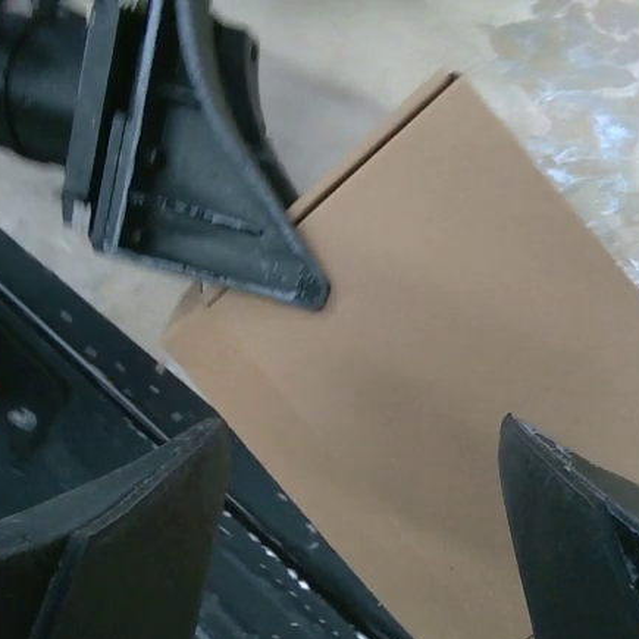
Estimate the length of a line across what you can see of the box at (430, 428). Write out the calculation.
True span ~ 16.2 cm
Endpoints: (316, 523), (621, 271)
Span in pixels = sqrt((621 - 316)**2 + (523 - 271)**2) = 396 px
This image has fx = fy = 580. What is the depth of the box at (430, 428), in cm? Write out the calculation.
Distance from the camera = focal length * true span / span in pixels = 580 * 16.2 / 396 = 23.7 cm
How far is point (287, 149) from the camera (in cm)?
35.8
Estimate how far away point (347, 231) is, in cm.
22.6
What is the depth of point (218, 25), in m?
0.238
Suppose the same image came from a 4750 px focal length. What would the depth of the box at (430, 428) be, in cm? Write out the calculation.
Distance from the camera = focal length * true span / span in pixels = 4750 * 16.2 / 396 = 194.3 cm
